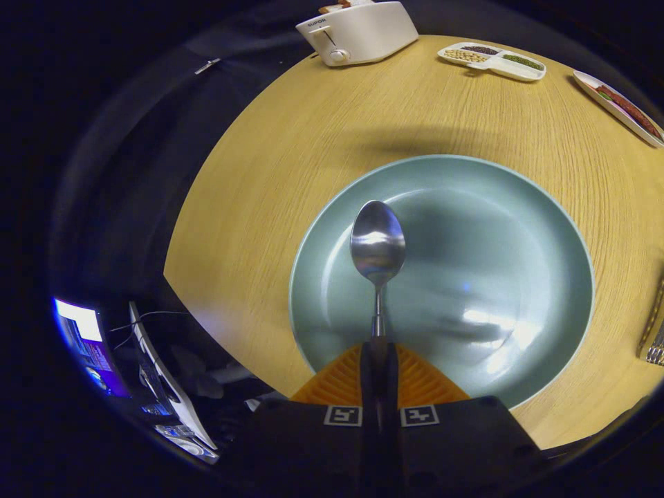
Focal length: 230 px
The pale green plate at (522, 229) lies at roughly 0.113 m from the camera.
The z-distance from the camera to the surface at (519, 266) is 0.112 m.
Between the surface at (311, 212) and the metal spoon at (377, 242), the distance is 0.089 m.
